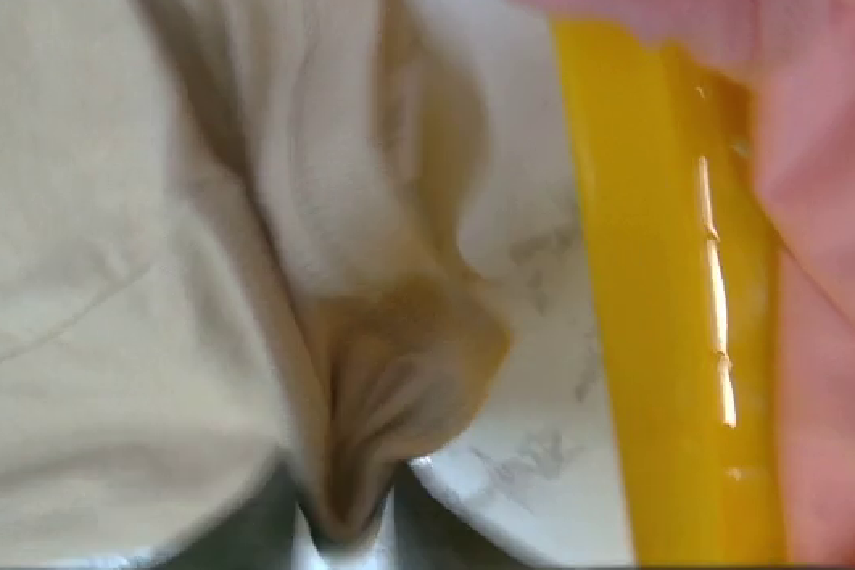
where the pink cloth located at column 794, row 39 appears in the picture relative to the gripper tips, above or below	Above
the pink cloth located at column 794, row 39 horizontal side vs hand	Right
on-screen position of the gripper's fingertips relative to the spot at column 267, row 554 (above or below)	Above
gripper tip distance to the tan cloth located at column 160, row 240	78 mm
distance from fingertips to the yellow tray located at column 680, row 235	88 mm
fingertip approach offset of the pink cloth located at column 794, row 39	38 mm
